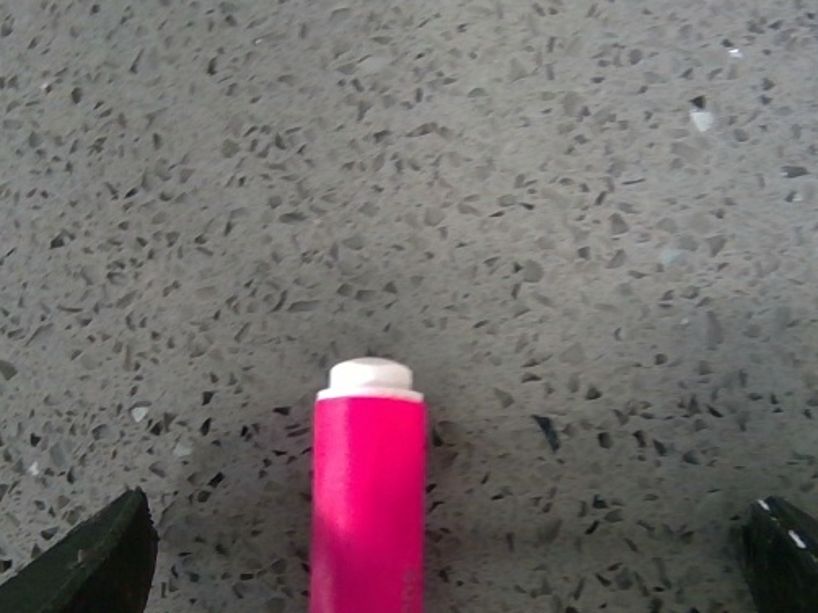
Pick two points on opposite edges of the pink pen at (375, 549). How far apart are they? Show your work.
True span ≈ 1.5 cm
Edges: (312, 548), (423, 551)
Span in pixels = sqrt((423 - 312)^2 + (551 - 548)^2) = 111 px
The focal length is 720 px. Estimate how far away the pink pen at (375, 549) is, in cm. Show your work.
Distance from the camera = focal length * true span / span in pixels = 720 * 1.5 / 111 = 9.7 cm
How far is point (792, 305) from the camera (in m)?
0.11
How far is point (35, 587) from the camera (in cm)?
7.5
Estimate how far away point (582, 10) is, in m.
0.12
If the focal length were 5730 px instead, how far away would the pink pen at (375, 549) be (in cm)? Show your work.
Distance from the camera = focal length * true span / span in pixels = 5730 * 1.5 / 111 = 77.4 cm
